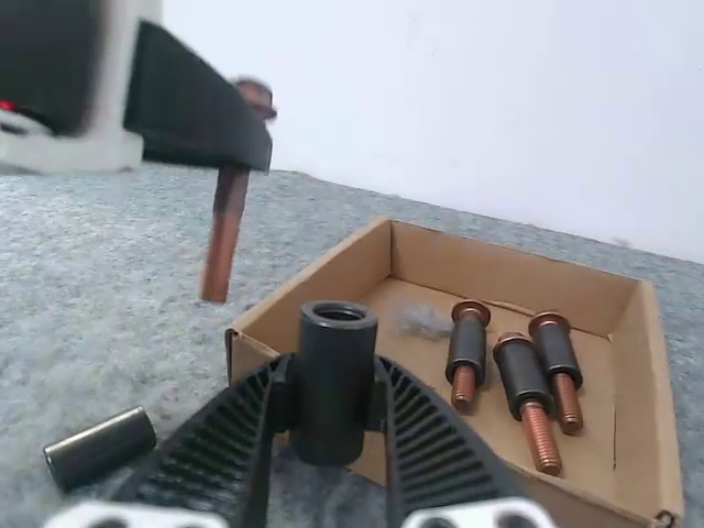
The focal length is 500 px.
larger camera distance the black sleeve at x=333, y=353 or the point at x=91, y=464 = point at x=91, y=464
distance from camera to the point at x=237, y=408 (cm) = 10.0
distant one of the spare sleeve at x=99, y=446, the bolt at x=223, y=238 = spare sleeve
